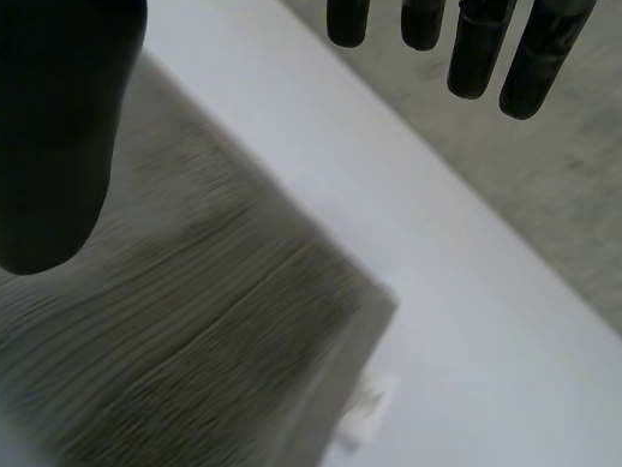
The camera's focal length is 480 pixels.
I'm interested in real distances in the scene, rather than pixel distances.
(1) Distance between point (458, 241) and point (139, 172) please
Solution: 0.306 meters
(2) Distance between point (214, 465) and point (162, 69) please
Solution: 0.272 meters
(3) Distance between point (426, 259) and point (305, 241) please
Solution: 0.128 meters
(4) Out of point (162, 69) and point (458, 241), which is closer in?
Solution: Point (162, 69)
(5) Can you tell if point (139, 172) is closer to the camera than point (426, 259)? (Y/N)
Solution: Y
(6) Is point (305, 241) more distant from the camera than 0.2 meters? (Y/N)
Solution: Y
